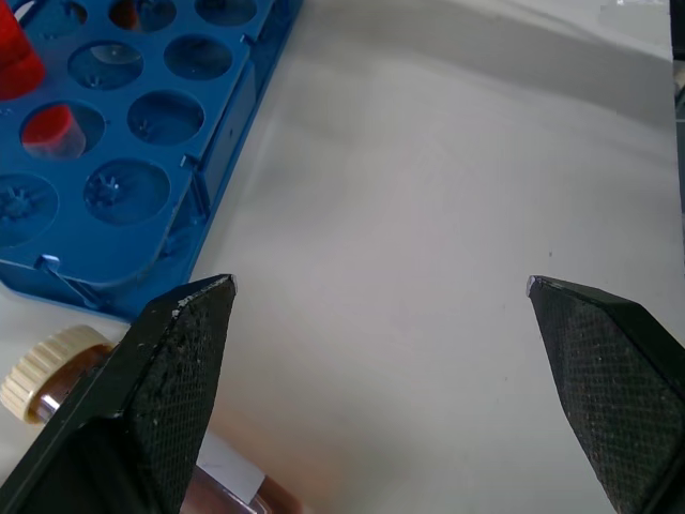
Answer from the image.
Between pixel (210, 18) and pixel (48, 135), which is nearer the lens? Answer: pixel (48, 135)
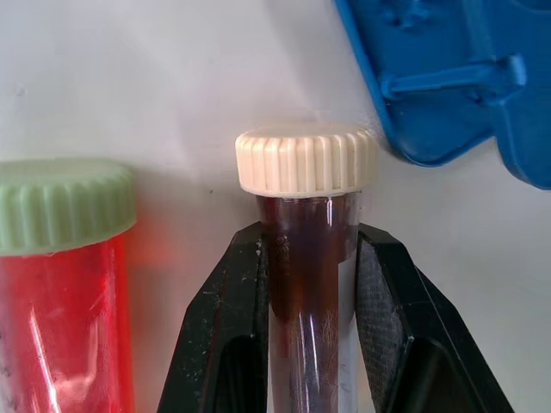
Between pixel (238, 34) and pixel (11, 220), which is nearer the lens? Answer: pixel (11, 220)
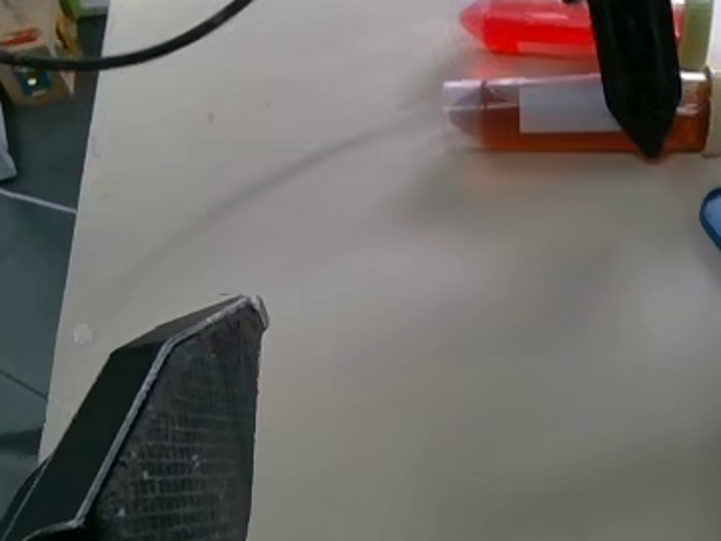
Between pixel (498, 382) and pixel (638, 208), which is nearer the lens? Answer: pixel (498, 382)
